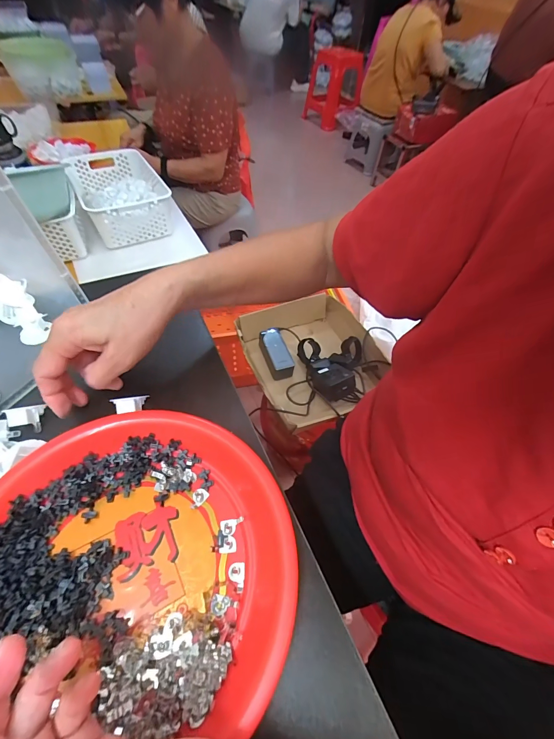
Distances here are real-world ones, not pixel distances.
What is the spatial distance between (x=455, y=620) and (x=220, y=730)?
25.1 centimetres

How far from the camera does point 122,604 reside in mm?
221

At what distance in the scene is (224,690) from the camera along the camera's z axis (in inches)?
7.64

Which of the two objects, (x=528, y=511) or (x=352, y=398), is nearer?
(x=528, y=511)

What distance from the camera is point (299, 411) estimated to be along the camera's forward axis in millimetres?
735

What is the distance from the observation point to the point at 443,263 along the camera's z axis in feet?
0.724

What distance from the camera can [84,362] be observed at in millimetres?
308

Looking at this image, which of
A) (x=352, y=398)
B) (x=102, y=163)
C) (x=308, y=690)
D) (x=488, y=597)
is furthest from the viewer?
(x=102, y=163)

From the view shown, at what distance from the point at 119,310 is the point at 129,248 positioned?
72.1 cm

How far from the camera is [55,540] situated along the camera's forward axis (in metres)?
0.239

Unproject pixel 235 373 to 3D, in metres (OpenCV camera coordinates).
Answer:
(-0.152, 0.013, 1.180)

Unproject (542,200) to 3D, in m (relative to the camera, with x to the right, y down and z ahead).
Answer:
(0.130, -0.083, 0.159)

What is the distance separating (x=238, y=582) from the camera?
0.763ft

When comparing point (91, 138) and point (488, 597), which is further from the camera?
point (91, 138)

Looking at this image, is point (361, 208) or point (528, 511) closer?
point (528, 511)

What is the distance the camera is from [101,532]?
0.246 meters

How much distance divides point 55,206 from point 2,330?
520 millimetres

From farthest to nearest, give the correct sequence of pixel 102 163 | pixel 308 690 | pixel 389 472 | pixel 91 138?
pixel 91 138, pixel 102 163, pixel 389 472, pixel 308 690

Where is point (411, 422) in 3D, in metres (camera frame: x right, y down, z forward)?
(0.117, 0.046, 0.282)

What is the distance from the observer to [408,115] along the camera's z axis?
80.57 inches

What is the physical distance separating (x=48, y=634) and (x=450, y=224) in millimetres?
366

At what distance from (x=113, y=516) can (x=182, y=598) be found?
0.265 feet

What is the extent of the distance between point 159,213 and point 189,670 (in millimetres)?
912
